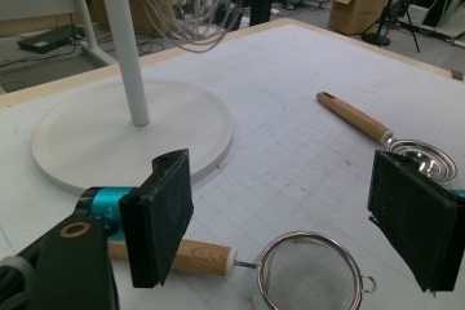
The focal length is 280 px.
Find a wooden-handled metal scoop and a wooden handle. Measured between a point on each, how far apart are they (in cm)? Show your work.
Wooden-handled metal scoop: pixel (438, 167), depth ~ 31.0 cm
Wooden handle: pixel (370, 125), depth ~ 34.8 cm
Difference in the image plane ~ 7.9 cm
Depth difference = 34.8 - 31.0 = 3.8 cm
Straight-line distance = sqrt(difference in the image plane**2 + depth difference**2) = sqrt(7.9**2 + 3.8**2) = 8.8 cm
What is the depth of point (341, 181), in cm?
29.2
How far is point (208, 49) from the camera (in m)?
0.506
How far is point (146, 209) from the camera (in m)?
0.068
